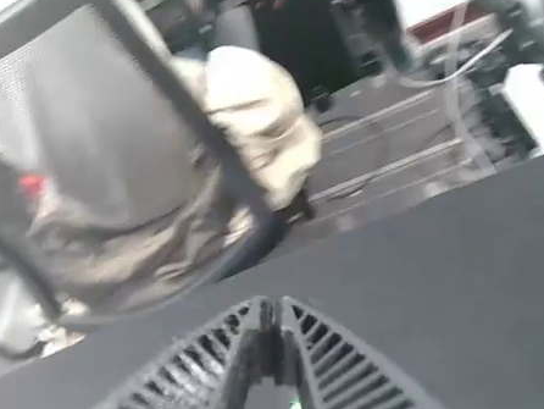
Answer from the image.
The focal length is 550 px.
- If I'm looking through this camera, how far away is pixel 115,105? No need to be exact. Answer in a sentence.
- The depth of pixel 115,105 is 73 cm.
- depth from camera for pixel 398,263
No need to be exact. Answer in a sentence.
- Pixel 398,263 has a depth from the camera of 42 cm.
- distance camera pixel 101,101
No need to be exact. Answer in a sentence.
- From the lens, pixel 101,101 is about 72 cm away.
